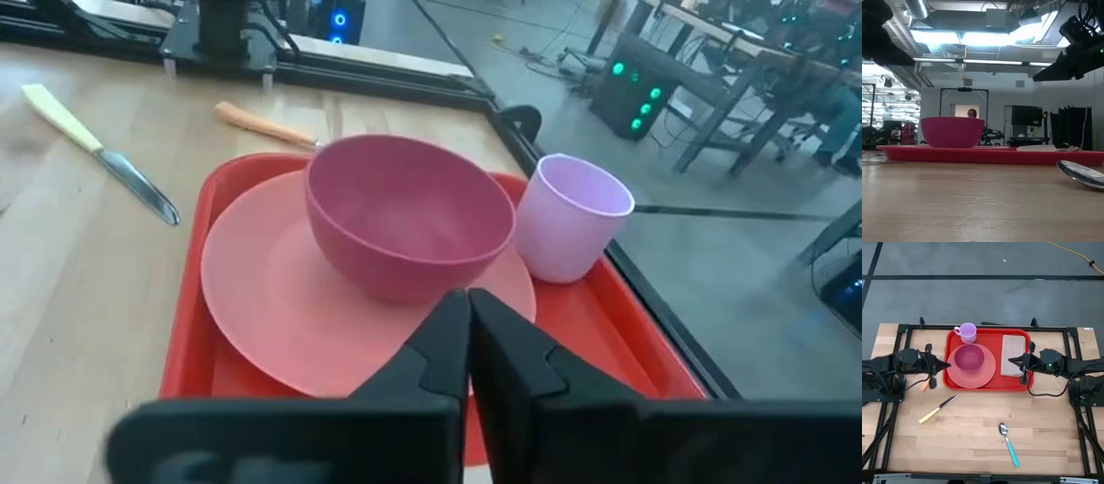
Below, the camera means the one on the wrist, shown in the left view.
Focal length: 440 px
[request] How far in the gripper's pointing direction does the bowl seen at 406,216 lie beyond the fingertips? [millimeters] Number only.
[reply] 269
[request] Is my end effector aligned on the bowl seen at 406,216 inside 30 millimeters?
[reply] No
